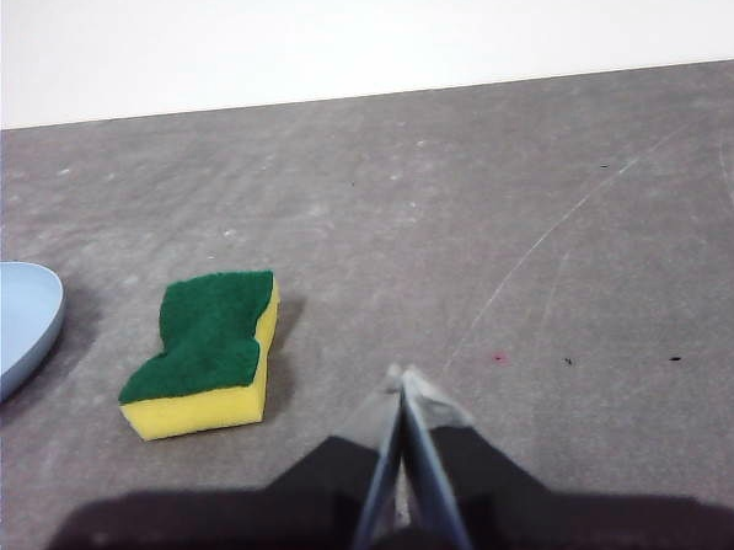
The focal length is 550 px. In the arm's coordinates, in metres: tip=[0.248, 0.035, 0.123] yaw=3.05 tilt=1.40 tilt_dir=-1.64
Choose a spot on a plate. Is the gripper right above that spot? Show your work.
Plate: at (31, 288)
Spot straight below the gripper: below the picture
Offset right in the picture: about -0.274 m
Offset up in the picture: about 0.233 m
Picture right, in the arm's axes = (cos(yaw), sin(yaw)) = (cos(3.05), sin(3.05)) = (-0.996, 0.091)
Picture up, in the arm's axes = (-sin(yaw), cos(yaw)) = (-0.091, -0.996)
Move = offset right * picture right + offset up * picture up = -0.274 * (-0.996, 0.091) + 0.233 * (-0.091, -0.996) = (0.252, -0.257) m
Target = tip + move = (0.248, 0.035) + (0.252, -0.257) = (0.500, -0.222) m
Length of the move = sqrt(0.252^2 + (-0.257)^2) = 0.360 m
Lined up (within 0.02 m)? 0.360 >= 0.02, so no
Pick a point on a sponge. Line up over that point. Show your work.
Sponge: at (205, 380)
Spot straight below the gripper: below the picture
Offset right in the picture: about -0.101 m
Offset up in the picture: about 0.099 m
Picture right, in the arm's axes = (cos(yaw), sin(yaw)) = (cos(3.05), sin(3.05)) = (-0.996, 0.091)
Picture up, in the arm's axes = (-sin(yaw), cos(yaw)) = (-0.091, -0.996)
Move = offset right * picture right + offset up * picture up = -0.101 * (-0.996, 0.091) + 0.099 * (-0.091, -0.996) = (0.092, -0.108) m
Target = tip + move = (0.248, 0.035) + (0.092, -0.108) = (0.340, -0.073) m
Length of the move = sqrt(0.092^2 + (-0.108)^2) = 0.142 m
Lined up before the move (within 0.02 m)? 0.142 >= 0.02, so no
